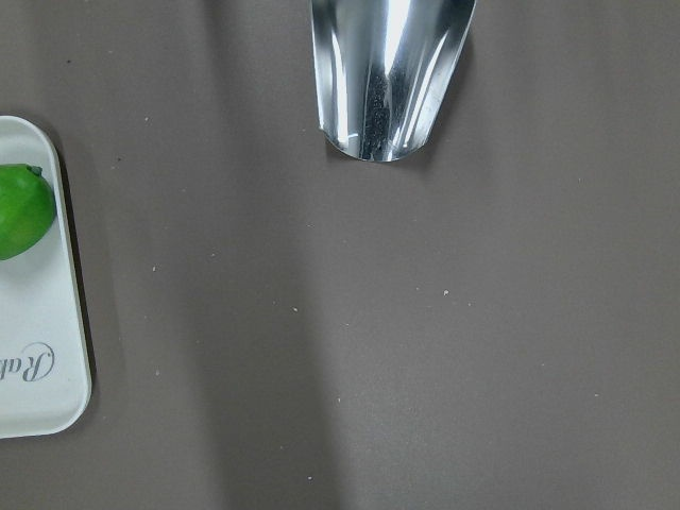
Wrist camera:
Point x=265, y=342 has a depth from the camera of 14 inches.
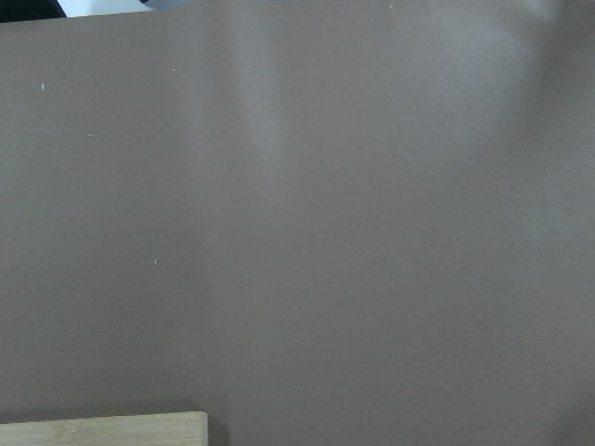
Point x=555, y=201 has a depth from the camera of 16 inches.
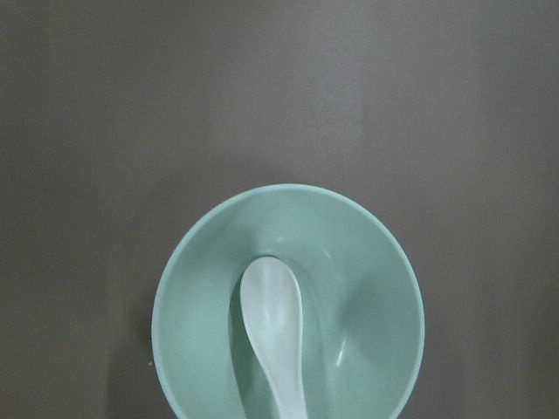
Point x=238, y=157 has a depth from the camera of 10 inches.
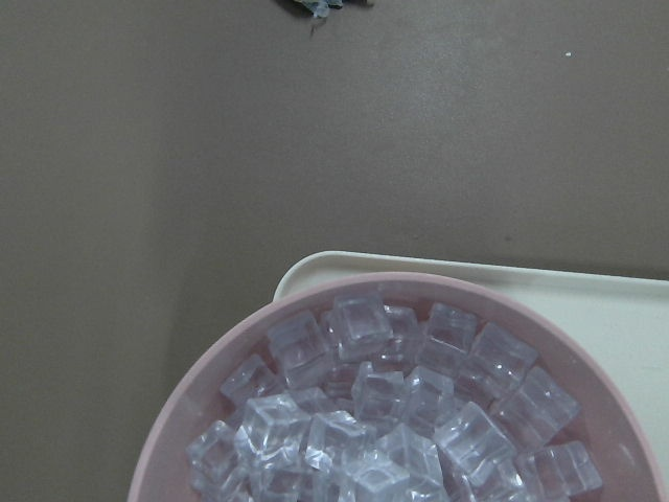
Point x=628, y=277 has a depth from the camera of 11 inches.
